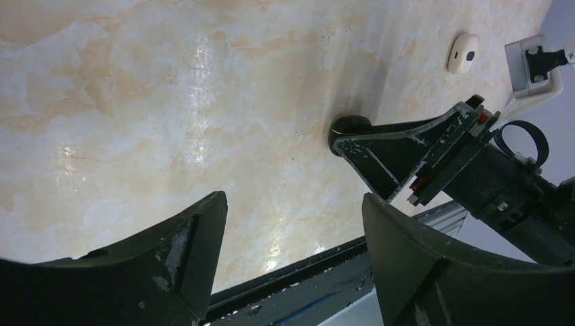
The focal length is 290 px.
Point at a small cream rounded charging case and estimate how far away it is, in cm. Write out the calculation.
Location: (466, 45)
Edges: (458, 73), (469, 33)
Apparent size = sqrt((469 - 458)^2 + (73 - 33)^2) = 41 px
Actual size: about 5.4 cm
Depth = focal length * actual size / apparent size = 290 * 5.4 / 41 = 38.2 cm
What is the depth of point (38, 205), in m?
0.18
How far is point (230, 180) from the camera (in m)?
0.26
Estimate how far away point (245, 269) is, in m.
0.32
